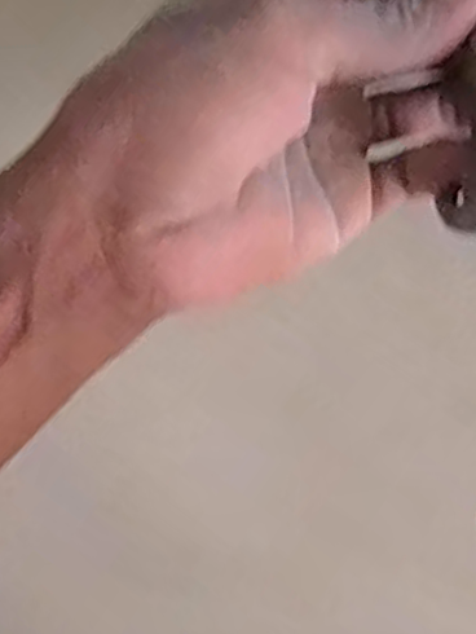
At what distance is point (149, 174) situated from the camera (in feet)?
0.630

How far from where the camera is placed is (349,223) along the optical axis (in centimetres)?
23.9

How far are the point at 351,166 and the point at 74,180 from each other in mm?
83

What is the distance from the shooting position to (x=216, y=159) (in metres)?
0.194

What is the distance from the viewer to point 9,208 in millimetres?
201

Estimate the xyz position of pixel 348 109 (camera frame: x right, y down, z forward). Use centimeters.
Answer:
(3.1, -5.9, 24.1)

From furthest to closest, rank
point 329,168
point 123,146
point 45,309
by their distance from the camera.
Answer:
point 329,168
point 45,309
point 123,146

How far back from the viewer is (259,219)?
216mm

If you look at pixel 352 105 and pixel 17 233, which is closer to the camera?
pixel 17 233

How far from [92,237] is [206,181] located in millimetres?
30

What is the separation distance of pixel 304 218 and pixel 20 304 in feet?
0.252

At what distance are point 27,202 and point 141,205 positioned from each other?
0.089 feet

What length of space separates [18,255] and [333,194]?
0.283 feet

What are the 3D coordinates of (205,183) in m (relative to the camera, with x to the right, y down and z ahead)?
(-0.008, -0.031, 0.196)

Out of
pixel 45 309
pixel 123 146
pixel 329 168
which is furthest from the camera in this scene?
pixel 329 168

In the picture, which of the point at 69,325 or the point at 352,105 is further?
the point at 352,105

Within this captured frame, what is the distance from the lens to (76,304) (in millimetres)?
210

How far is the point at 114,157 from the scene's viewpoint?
0.191 meters

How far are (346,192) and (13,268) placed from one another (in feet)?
0.303

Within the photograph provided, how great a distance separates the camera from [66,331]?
214 mm

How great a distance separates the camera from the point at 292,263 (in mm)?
226

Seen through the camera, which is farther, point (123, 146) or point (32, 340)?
point (32, 340)

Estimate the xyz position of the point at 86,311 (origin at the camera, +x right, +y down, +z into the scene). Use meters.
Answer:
(-0.037, -0.002, 0.211)
